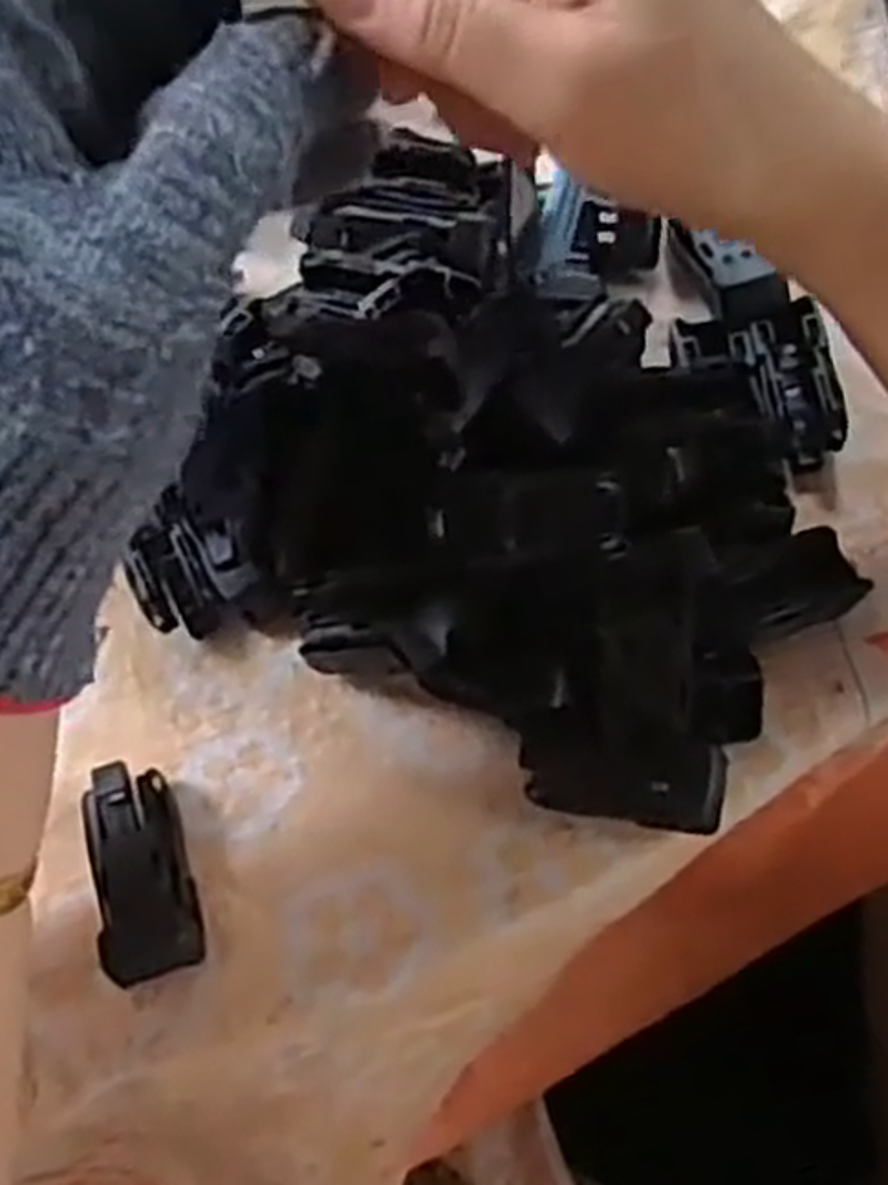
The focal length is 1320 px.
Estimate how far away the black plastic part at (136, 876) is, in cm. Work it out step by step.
Edges: (123, 763), (149, 983)
True size ≈ 5.1 cm
Apparent size = √((149 − 123)² + (983 − 763)²) = 222 px
Depth = focal length × true size / apparent size = 1320 × 5.1 / 222 = 30.3 cm
